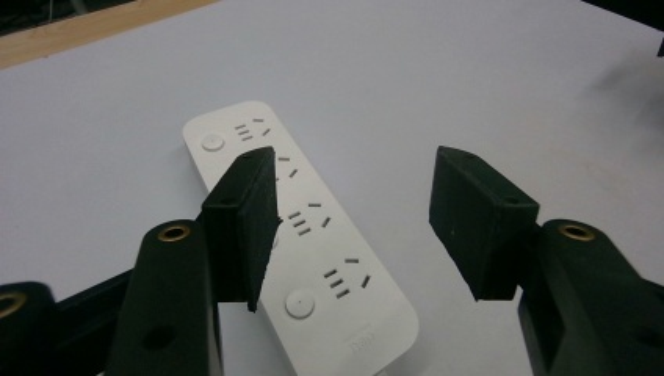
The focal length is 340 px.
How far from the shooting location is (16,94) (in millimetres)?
305

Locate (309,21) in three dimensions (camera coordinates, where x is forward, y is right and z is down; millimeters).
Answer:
(416, -28, -205)

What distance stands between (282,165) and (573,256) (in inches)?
7.26

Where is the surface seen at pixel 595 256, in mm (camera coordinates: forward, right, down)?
(67, 52, 13)

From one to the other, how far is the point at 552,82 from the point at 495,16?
0.147 metres

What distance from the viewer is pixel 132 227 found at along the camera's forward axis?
23.1 centimetres

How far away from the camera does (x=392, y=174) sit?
0.896 ft

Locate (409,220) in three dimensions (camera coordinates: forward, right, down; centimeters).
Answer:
(24.8, 5.6, 2.3)

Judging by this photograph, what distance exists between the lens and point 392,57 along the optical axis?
378 millimetres

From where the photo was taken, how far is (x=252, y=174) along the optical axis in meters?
0.091

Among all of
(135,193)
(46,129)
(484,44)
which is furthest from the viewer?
(484,44)

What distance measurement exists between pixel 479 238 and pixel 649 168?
32.0 centimetres

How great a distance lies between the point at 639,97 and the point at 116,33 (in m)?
0.587

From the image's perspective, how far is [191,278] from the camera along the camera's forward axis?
0.206 feet

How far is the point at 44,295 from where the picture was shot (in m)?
0.061

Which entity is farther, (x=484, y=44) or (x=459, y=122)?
(x=484, y=44)

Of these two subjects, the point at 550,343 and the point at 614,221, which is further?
the point at 614,221

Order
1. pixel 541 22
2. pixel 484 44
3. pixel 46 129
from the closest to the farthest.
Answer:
pixel 46 129 → pixel 484 44 → pixel 541 22

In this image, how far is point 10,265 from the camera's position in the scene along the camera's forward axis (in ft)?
0.689

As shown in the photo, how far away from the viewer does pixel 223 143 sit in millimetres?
237

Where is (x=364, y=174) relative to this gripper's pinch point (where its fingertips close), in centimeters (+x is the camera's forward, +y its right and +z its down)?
(16.0, 1.6, -1.3)

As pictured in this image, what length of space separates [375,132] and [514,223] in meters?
0.231

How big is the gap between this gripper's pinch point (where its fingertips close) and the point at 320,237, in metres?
0.093

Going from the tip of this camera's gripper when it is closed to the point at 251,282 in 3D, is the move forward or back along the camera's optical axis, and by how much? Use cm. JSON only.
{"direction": "back", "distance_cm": 2.9}

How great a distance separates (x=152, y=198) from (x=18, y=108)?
170 mm

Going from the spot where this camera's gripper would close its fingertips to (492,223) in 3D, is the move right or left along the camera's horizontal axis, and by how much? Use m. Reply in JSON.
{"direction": "right", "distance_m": 0.027}

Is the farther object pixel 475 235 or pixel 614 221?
pixel 614 221
